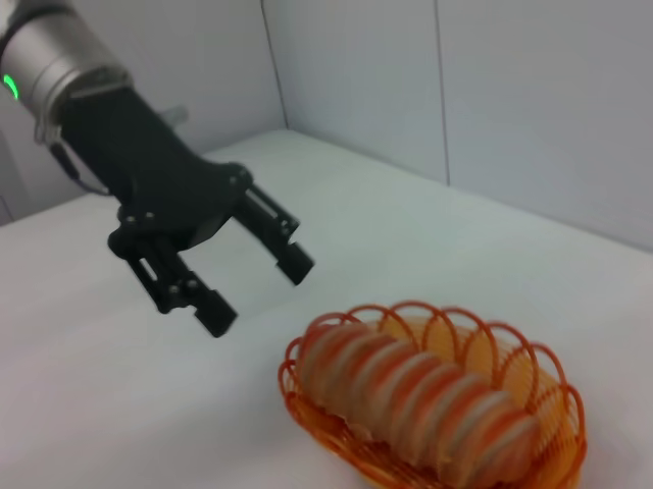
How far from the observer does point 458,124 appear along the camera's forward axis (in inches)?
25.72

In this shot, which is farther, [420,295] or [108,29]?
[108,29]

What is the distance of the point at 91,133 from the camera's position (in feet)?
1.069

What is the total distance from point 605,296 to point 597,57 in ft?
0.609

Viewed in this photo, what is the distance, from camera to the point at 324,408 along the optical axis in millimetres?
372

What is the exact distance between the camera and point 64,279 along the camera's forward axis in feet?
2.182

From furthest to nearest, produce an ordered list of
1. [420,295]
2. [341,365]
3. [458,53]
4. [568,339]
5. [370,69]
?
[370,69] > [458,53] > [420,295] > [568,339] > [341,365]

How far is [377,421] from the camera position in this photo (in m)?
0.342

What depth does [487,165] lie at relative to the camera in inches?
25.26

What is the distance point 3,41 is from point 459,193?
483mm

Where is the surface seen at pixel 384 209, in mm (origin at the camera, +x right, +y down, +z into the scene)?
(57, -40, 685)

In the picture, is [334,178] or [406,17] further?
[334,178]

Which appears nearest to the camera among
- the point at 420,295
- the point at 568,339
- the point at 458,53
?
the point at 568,339

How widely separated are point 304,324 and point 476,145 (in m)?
0.274

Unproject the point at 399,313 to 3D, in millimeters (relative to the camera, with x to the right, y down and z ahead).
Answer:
(54, 56, 505)

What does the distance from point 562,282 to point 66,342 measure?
16.88 inches

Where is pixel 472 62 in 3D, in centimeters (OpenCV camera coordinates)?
(13.5, -17.7, 59.9)

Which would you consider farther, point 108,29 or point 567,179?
point 108,29

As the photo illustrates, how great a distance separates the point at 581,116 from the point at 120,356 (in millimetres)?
433

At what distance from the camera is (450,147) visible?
2.232ft

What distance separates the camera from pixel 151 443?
0.423m

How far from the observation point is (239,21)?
0.929 m

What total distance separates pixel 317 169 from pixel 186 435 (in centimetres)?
47.5
